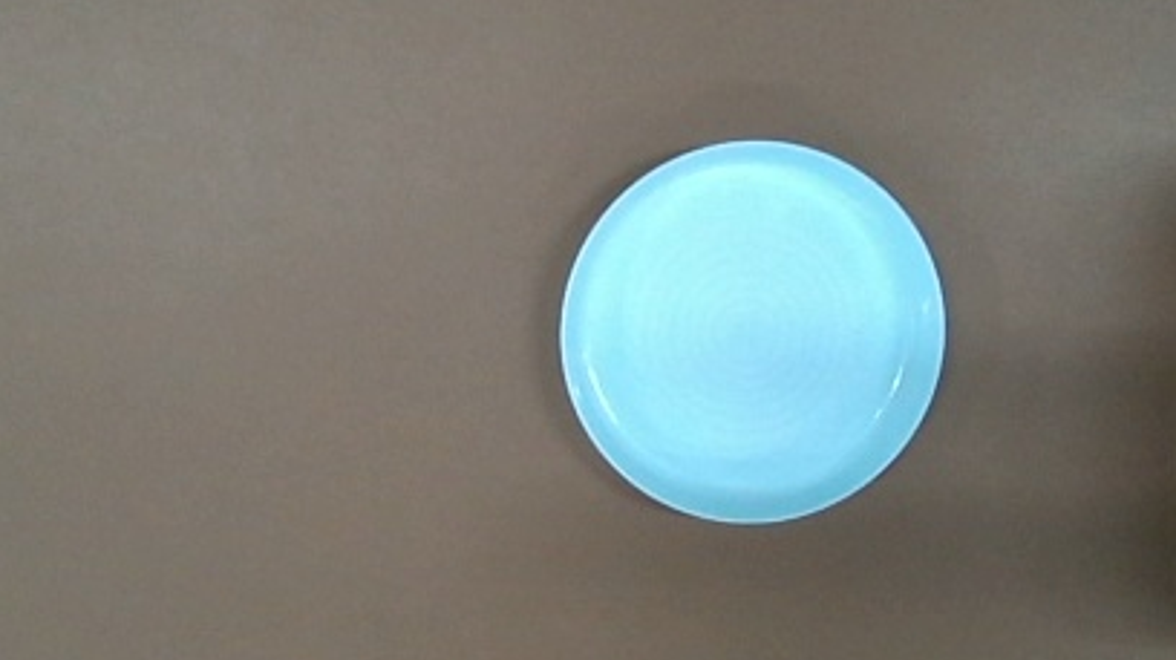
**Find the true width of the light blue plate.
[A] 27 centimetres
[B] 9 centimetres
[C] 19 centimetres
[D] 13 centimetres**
[C]

